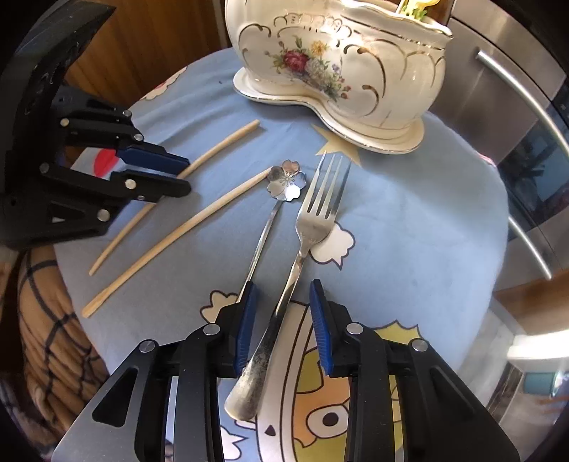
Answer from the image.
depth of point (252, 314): 10.1 centimeters
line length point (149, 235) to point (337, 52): 17.6 centimeters
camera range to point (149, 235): 14.0 centimeters
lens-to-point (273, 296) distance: 12.7 centimeters
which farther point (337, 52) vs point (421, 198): Point (421, 198)
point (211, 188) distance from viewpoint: 15.3 centimeters
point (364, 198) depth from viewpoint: 14.8 centimeters
